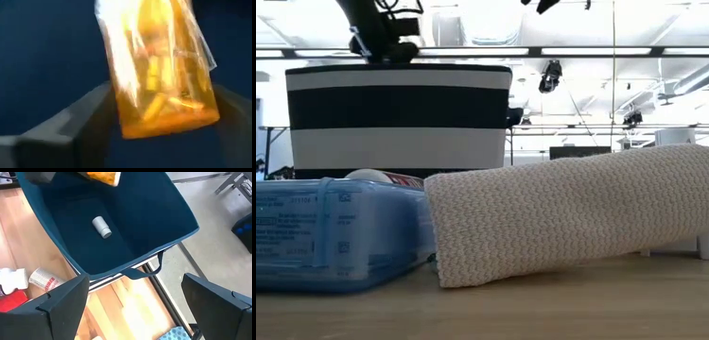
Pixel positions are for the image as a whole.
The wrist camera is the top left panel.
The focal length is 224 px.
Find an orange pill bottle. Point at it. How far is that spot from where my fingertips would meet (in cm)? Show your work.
Where the fingertips would meet: at (160, 90), depth ≈ 11.0 cm
Orange pill bottle: at (155, 57), depth ≈ 9.1 cm
Forward = object depth − fingertip depth = 9.1 − 11.0 = -1.9 cm
Right of the fingertips ≈ -0.4 cm
Down from the fingertips ≈ -1.7 cm
Straight-line distance = √(forward² + right² + down²) = √((-1.9)² + (-0.4)² + (-1.7)²) = 2.6 cm
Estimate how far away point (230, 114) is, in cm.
8.1
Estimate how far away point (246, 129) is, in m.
0.072
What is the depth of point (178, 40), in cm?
9.1
